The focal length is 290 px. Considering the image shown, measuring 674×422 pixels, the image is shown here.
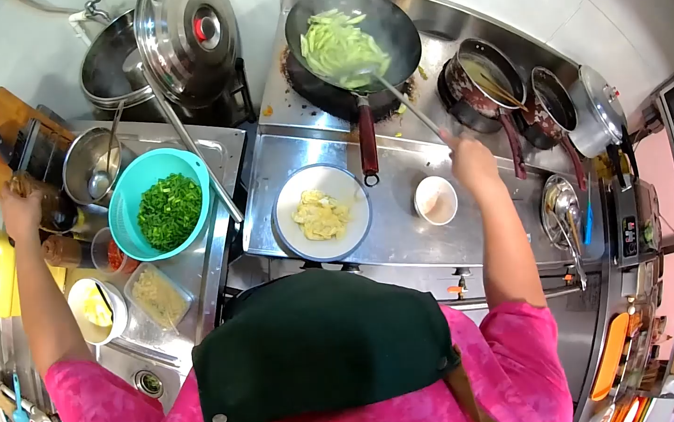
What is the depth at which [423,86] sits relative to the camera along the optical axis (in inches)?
28.95

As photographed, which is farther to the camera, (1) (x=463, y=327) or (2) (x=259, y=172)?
(2) (x=259, y=172)

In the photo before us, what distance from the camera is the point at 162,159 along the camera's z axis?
54.8 centimetres

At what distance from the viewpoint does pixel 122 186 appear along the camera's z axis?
1.538ft

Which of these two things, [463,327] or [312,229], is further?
[312,229]

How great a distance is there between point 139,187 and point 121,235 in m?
0.12

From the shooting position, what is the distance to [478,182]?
0.37 meters

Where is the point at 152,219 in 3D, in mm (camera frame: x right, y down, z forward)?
(-384, 24, 517)

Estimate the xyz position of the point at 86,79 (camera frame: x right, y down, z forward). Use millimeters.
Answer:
(-783, -408, 582)

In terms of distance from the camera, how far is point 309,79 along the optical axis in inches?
22.77

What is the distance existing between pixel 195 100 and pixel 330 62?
0.43 meters

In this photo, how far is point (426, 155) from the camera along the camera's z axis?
73.5 cm

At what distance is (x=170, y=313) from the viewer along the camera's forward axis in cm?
49.0

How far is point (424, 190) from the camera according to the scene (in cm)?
66.2

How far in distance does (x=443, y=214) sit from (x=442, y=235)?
5.1 centimetres

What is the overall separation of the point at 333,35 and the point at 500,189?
0.58 m

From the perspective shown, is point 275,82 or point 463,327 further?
point 275,82

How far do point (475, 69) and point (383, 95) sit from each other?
1.198 ft

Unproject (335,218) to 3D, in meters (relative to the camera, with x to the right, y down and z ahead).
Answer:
(-0.003, 0.016, 0.623)

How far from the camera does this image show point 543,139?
2.604 feet

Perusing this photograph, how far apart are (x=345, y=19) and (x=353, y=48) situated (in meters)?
0.09
